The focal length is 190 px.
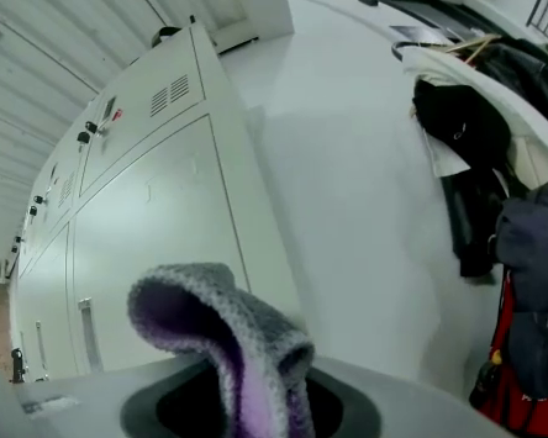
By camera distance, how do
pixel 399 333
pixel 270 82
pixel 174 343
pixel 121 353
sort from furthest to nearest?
pixel 270 82 → pixel 399 333 → pixel 121 353 → pixel 174 343

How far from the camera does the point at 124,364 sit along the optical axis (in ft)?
0.375

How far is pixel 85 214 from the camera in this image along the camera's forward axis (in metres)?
0.198

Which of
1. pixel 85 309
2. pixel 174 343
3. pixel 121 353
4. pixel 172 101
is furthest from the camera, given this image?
pixel 172 101

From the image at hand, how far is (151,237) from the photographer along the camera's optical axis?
15.0cm

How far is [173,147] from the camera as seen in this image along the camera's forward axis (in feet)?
0.596

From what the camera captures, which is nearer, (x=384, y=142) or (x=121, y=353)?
(x=121, y=353)

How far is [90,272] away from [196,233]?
173 millimetres

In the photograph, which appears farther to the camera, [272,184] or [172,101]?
[272,184]

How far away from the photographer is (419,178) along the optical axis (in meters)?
0.569

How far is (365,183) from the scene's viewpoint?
603 millimetres

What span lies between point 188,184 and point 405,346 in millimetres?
653

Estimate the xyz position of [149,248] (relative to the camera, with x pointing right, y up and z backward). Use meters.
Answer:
(-0.113, -0.024, -0.147)

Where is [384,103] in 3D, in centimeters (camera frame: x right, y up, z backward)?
(46.6, 50.1, -70.1)

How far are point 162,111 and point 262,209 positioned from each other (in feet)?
0.703

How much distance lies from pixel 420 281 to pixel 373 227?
0.709 feet

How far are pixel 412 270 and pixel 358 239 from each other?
0.190 metres

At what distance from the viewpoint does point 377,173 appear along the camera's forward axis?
0.606 metres

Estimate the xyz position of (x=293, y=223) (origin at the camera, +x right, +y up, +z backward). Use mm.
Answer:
(62, -15, -609)

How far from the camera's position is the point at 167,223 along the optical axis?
0.150 metres

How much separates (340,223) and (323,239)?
7.2 centimetres

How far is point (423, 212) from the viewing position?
1.733 ft

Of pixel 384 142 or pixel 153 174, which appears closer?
pixel 153 174
